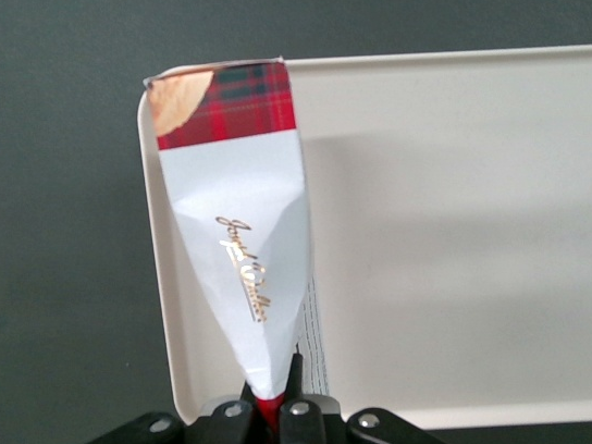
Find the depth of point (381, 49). 27.5 cm
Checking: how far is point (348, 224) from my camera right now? 29.4 cm
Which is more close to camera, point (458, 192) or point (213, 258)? Point (213, 258)
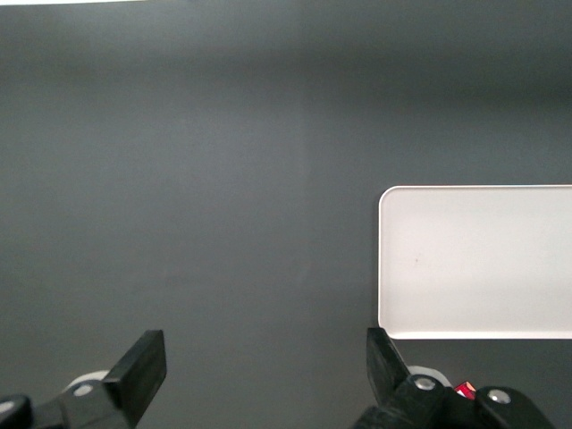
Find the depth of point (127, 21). 59.4 cm
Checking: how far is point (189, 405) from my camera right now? 61.6 cm
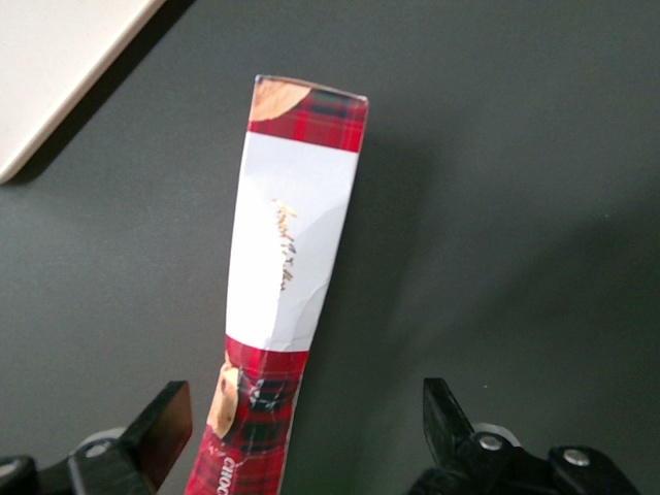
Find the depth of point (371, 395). 22.6 cm
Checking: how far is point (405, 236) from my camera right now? 21.3 cm
